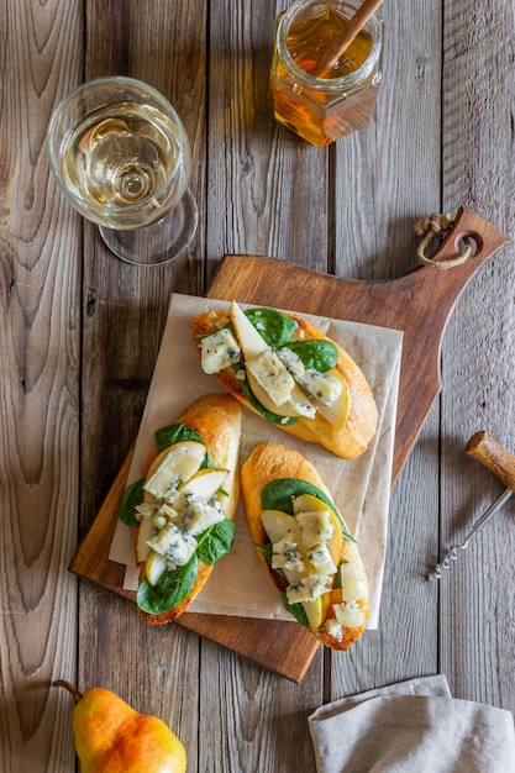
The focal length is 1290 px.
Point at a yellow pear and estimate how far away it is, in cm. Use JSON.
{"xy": [121, 736], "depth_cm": 77.6}
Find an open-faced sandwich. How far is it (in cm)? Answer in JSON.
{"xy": [185, 505], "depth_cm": 76.3}
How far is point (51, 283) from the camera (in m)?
0.823
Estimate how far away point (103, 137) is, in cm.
78.5
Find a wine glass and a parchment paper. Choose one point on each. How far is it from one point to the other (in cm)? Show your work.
Wine glass: pixel (125, 168), depth ≈ 79.3 cm
Parchment paper: pixel (336, 472), depth ≈ 80.3 cm
Difference in the image plane ≈ 22.9 cm
Depth difference = 80.3 - 79.3 = 1.0 cm
Straight-line distance = √(difference in the image plane² + depth difference²) = √(22.9² + 1.0²) = 22.9 cm
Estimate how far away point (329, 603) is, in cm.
77.5
